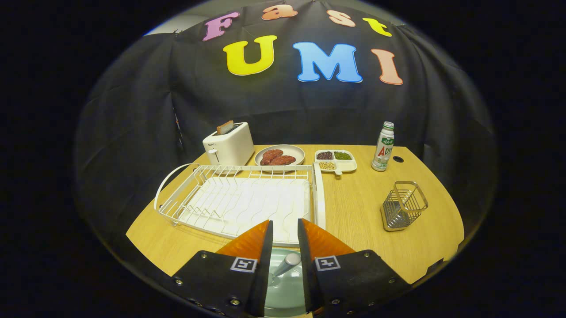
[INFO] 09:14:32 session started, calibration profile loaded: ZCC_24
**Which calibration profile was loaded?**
ZCC_24

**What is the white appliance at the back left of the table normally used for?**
Toasting bread.

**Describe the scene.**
A two-fingered gripper with orange and black parts reaches toward a light wooden table holding a toaster, a white rack, a plate of reddish-brown food, a divided dish, a bottle and a small wire basket. Behind the table hangs a black cloth with colourful letters spelling "Fast UMI".

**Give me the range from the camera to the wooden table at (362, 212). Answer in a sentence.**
Its depth is about 12.3 inches.

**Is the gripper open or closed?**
The gripper is open, with a gap between its two fingers.

